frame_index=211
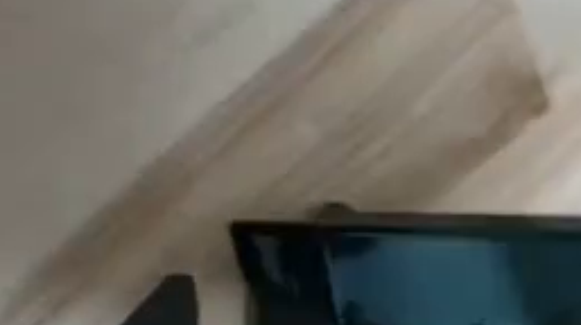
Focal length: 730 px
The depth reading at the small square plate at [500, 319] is one hundred seven millimetres.
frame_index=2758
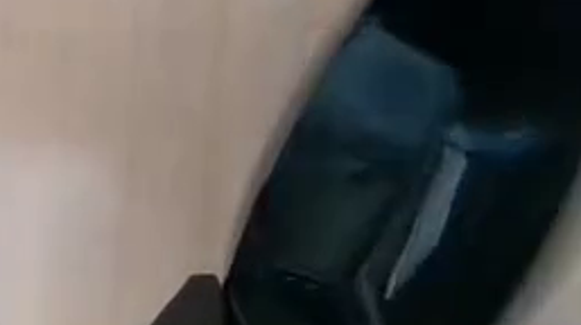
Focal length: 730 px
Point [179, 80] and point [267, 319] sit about sixty-five millimetres from each other.
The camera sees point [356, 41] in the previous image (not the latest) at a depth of one hundred five millimetres.
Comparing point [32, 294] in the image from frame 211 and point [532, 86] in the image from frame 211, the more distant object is point [532, 86] in the image from frame 211.
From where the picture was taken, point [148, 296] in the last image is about one hundred fifty-five millimetres away.
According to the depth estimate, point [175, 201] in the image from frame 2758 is one hundred forty-nine millimetres from the camera.
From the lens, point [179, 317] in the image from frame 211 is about eighty-eight millimetres away.
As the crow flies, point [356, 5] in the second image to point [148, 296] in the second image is seventy-four millimetres.
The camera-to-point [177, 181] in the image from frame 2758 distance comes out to one hundred forty-eight millimetres.
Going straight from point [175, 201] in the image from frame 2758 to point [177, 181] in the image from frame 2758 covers four millimetres.
